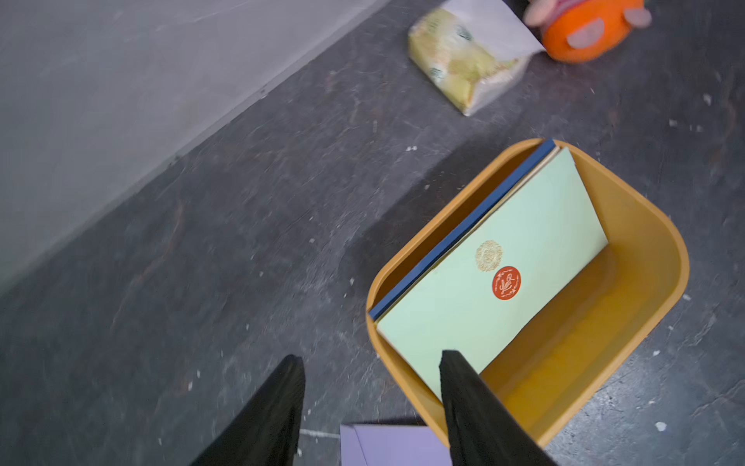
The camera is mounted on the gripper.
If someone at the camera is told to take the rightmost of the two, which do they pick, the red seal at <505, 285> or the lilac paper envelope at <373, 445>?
the red seal
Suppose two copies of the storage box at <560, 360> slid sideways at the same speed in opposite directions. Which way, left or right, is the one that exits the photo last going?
left
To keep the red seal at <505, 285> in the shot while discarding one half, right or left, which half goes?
left
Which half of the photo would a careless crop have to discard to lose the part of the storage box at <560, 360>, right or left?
right
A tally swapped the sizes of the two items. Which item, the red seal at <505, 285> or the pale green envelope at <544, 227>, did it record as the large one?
the red seal
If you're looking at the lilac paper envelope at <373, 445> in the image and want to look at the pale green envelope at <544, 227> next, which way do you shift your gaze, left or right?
right
